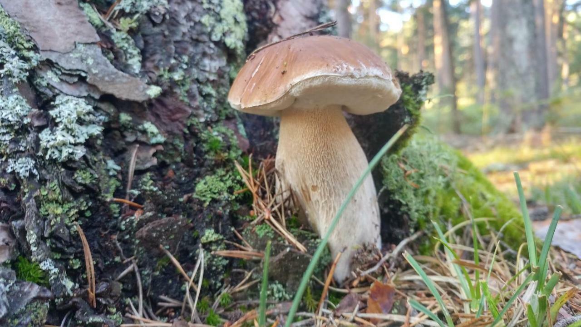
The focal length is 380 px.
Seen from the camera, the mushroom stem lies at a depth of 243 millimeters.
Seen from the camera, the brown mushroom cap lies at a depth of 188 millimeters.
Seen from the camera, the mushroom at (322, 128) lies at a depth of 241 millimeters.
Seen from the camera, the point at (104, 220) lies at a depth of 210 millimeters.
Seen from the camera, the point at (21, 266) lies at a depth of 178 millimeters.
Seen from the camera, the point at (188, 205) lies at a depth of 233 millimeters.
